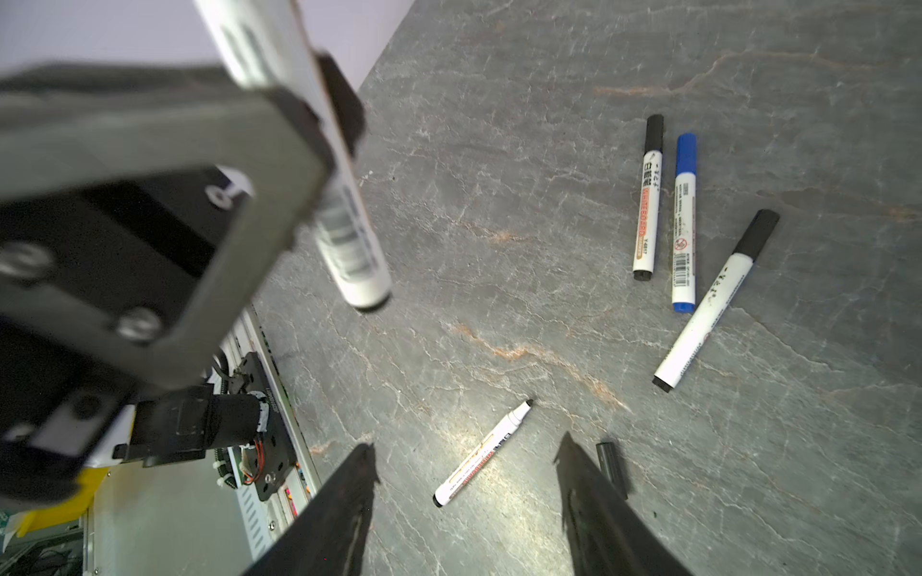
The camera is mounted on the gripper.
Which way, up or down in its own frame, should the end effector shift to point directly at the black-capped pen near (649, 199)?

In gripper coordinates, pointing straight at the black-capped pen near (649, 199) requires the gripper to move up.

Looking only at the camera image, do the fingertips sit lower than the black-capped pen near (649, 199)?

Yes.

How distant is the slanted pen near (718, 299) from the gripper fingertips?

The fingertips are 8.7 inches from the slanted pen near (718, 299).

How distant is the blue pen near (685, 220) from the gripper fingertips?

The fingertips are 9.6 inches from the blue pen near (685, 220).

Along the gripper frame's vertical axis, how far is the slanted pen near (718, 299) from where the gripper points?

For the arm to point straight at the slanted pen near (718, 299), its up/down shift in the tool frame is 1.0 inches down.

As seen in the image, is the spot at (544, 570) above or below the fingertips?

In the image, the spot at (544, 570) is below the fingertips.

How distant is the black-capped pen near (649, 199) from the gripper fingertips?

The fingertips are 9.9 inches from the black-capped pen near (649, 199).

